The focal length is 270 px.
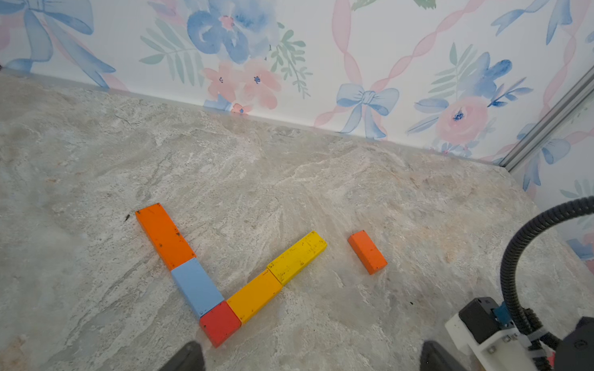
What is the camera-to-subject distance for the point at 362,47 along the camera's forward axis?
52.3cm

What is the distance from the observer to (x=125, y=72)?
50.6cm

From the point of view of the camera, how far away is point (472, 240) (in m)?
0.486

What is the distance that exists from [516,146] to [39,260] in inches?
39.64

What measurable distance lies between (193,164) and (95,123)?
15.4 centimetres

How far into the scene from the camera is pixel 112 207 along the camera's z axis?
346mm

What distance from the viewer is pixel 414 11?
1.611ft

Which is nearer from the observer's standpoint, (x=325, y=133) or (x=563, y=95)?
(x=325, y=133)

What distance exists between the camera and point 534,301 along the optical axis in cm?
42.5

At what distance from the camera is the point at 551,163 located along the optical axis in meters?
0.668

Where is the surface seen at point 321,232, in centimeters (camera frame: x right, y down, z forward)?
(3.9, 6.8, 40.5)

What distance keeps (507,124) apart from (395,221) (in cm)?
48.5

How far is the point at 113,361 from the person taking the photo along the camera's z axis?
9.70 inches

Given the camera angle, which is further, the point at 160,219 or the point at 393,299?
the point at 393,299

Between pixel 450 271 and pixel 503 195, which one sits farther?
pixel 503 195

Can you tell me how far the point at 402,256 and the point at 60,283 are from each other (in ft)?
1.393

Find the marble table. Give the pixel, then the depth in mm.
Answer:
(59, 163), 369 mm

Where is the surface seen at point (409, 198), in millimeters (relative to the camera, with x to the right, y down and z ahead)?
(222, 25, 516)
